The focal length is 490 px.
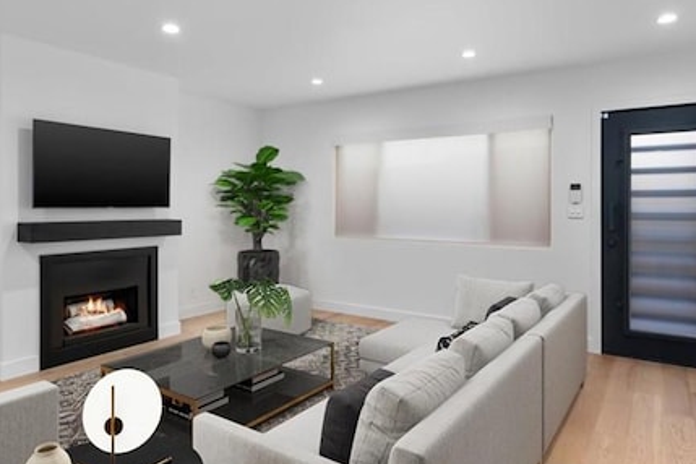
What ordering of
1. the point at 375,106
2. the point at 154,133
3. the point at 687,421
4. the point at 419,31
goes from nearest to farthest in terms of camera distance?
the point at 687,421
the point at 419,31
the point at 154,133
the point at 375,106

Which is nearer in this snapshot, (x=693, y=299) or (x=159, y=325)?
(x=693, y=299)

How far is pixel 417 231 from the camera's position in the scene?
5.42 m

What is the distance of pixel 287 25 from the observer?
11.3ft

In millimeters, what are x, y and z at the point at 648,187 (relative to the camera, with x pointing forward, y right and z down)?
(4032, 2528, -381)

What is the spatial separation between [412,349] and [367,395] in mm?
1598

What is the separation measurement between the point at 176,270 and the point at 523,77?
3.91 metres

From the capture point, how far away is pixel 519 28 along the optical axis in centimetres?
345

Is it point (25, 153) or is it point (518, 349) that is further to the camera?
point (25, 153)

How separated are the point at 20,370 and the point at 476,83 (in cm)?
471

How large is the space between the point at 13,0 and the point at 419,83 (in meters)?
3.49

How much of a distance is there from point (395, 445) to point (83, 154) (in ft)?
12.3

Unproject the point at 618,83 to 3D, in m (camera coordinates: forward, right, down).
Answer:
(4.11, 2.35, -1.29)

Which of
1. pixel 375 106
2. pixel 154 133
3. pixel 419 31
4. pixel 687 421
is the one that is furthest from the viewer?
pixel 375 106

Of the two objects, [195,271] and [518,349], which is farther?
[195,271]

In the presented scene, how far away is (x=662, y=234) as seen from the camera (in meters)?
3.99

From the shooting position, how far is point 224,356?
3.13 metres

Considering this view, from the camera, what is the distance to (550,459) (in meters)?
2.56

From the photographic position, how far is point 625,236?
413 centimetres

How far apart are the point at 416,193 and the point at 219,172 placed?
240 centimetres

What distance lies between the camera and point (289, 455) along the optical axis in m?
1.55

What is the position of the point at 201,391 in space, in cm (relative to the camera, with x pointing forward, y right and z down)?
(262, -76, 83)

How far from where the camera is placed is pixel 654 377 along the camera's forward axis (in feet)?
12.3
